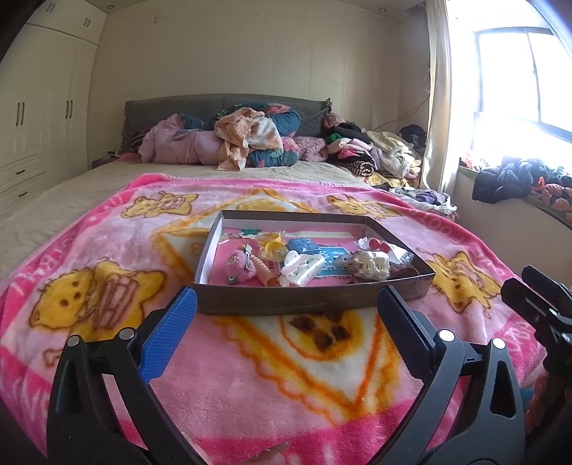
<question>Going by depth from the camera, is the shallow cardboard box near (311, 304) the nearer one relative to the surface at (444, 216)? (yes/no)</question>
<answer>yes</answer>
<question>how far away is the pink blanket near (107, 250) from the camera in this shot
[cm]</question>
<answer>approximately 28.3 centimetres</answer>
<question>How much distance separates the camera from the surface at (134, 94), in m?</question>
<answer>approximately 1.692 metres</answer>
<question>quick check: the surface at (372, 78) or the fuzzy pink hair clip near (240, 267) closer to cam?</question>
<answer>the fuzzy pink hair clip near (240, 267)</answer>
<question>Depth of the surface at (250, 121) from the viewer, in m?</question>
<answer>approximately 1.194 metres</answer>
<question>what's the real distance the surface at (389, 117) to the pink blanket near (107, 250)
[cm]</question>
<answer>approximately 292.7 centimetres</answer>
